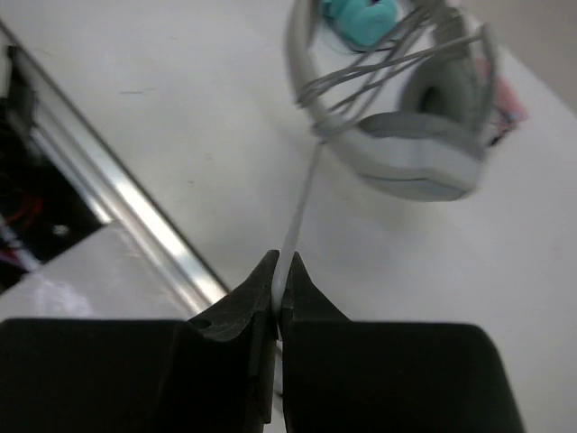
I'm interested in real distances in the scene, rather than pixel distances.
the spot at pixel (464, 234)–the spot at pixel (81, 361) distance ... 52 centimetres
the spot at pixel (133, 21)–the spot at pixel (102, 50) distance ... 7 centimetres
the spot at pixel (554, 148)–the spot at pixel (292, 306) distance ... 69 centimetres
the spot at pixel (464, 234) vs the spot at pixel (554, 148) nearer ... the spot at pixel (464, 234)
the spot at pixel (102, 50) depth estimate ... 45 centimetres
